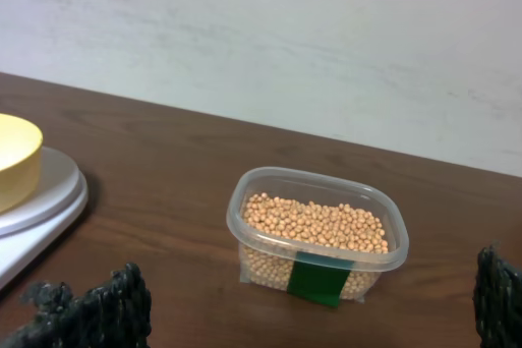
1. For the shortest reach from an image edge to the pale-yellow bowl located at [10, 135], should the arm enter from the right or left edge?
Left
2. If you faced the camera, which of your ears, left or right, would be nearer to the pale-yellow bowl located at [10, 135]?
Right
